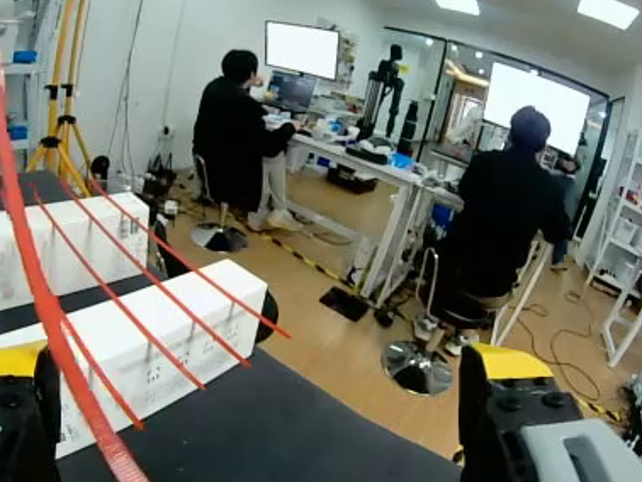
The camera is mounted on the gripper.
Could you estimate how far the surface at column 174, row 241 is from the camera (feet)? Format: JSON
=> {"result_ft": 6.8}
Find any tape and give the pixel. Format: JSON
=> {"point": [73, 374]}
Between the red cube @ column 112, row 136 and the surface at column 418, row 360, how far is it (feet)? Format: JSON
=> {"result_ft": null}
